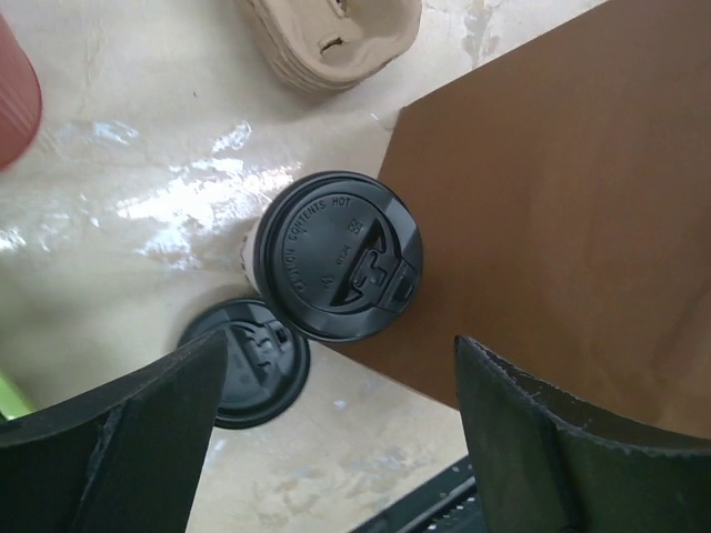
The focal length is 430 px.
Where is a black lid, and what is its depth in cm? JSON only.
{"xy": [268, 358], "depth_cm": 31.2}
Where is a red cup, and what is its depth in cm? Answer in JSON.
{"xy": [20, 97], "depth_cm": 21.6}
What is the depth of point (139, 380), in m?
0.10
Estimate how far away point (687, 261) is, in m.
0.13
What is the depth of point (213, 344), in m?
0.13
